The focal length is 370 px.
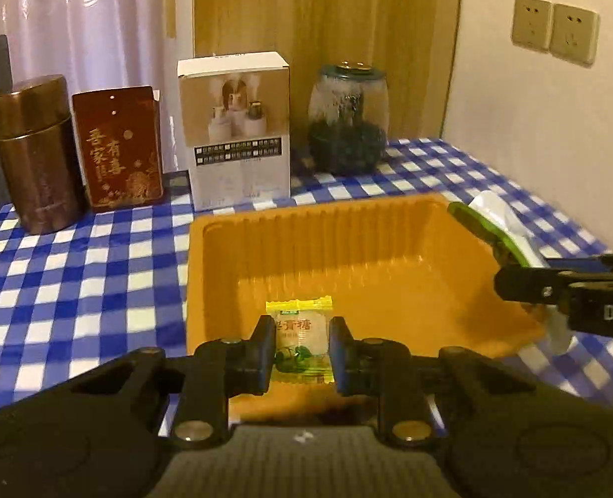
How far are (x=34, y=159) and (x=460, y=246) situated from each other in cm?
50.0

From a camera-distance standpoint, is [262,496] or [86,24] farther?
[86,24]

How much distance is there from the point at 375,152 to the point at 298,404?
1.443 feet

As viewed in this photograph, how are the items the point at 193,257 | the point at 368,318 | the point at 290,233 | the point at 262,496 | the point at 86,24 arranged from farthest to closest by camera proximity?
the point at 86,24 > the point at 290,233 > the point at 368,318 > the point at 193,257 > the point at 262,496

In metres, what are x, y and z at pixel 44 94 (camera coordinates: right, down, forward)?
(-0.317, -0.183, 0.338)

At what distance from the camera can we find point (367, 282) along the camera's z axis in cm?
37.6

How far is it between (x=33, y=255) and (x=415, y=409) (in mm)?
469

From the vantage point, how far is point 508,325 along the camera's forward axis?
0.927 feet

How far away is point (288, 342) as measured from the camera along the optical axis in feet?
0.470

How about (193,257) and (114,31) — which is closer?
(193,257)

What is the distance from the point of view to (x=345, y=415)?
251mm

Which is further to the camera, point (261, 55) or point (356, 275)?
point (261, 55)

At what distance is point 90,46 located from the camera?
1.004 metres

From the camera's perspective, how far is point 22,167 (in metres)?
0.352

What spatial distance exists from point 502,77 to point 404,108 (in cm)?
20.7

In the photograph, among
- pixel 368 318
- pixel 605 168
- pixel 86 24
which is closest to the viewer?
pixel 368 318

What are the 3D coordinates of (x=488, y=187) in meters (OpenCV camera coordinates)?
(0.307, -0.100, 0.566)

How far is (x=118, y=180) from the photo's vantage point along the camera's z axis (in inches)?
17.28

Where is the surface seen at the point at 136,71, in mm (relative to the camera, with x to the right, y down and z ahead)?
(-609, -629, 1121)

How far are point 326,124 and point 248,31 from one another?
0.188 metres

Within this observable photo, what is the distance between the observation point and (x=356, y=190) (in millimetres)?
531

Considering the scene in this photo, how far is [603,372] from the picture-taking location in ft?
0.869

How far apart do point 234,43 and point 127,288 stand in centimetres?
38.1
